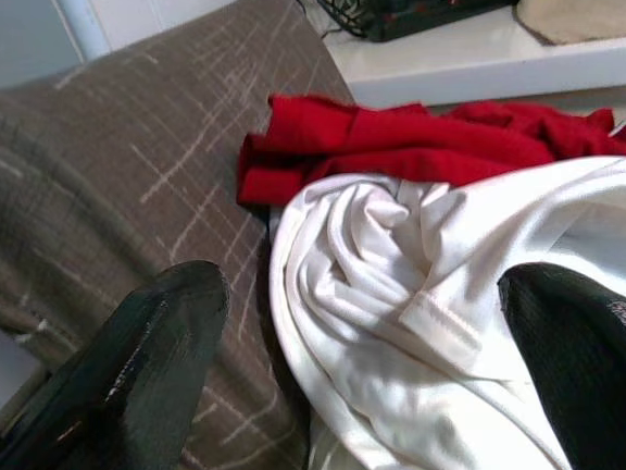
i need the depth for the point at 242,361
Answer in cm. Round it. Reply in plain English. It's about 20 cm away.
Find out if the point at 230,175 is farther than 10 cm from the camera yes
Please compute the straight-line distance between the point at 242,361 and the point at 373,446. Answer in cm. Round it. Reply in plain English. They're about 7 cm apart.
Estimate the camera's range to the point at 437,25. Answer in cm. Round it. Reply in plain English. I'd say 61 cm.
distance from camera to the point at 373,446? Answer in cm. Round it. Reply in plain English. 19 cm from the camera.
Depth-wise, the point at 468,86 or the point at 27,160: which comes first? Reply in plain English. I'd say the point at 27,160.
